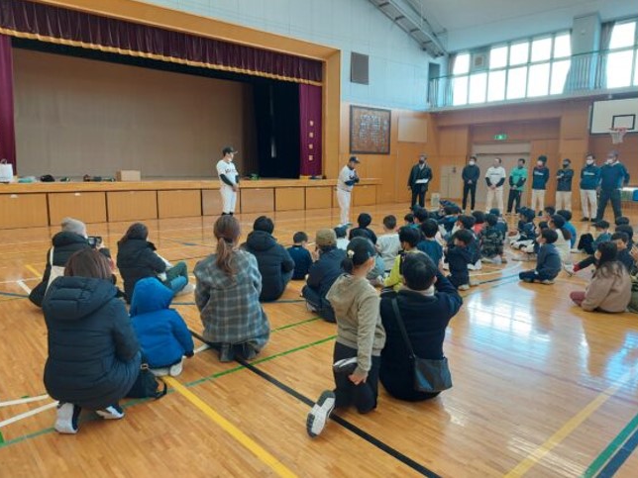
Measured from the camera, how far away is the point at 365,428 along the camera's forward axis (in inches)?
97.5

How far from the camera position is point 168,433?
240 centimetres

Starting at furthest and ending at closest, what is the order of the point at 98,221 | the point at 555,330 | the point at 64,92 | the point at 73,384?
the point at 64,92, the point at 98,221, the point at 555,330, the point at 73,384

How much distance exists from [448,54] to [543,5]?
4216 mm

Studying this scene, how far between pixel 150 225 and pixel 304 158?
19.7 ft

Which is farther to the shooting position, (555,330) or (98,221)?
(98,221)

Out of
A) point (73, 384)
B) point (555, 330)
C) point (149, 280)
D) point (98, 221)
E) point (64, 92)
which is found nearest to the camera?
point (73, 384)

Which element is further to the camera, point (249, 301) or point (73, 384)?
point (249, 301)

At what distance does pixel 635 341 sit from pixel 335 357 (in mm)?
2651

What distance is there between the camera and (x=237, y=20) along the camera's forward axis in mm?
11861

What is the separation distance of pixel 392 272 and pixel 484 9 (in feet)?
48.5

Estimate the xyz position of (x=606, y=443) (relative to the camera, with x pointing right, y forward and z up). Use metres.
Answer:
(1.44, 2.35, -1.03)

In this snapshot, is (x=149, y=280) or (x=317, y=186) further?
(x=317, y=186)

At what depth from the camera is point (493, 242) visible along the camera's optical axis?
6.75 m

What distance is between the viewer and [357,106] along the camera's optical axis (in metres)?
15.6

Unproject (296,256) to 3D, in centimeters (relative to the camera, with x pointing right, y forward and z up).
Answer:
(-26, 538, -21)

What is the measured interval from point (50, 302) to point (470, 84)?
59.2 feet

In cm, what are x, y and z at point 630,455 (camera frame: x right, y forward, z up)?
(149, 225, -104)

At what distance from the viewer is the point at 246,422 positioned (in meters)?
2.52

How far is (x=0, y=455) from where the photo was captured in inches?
87.6

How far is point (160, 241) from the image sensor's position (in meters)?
8.05

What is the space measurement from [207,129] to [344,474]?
15.6 metres

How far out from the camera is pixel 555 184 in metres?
15.8
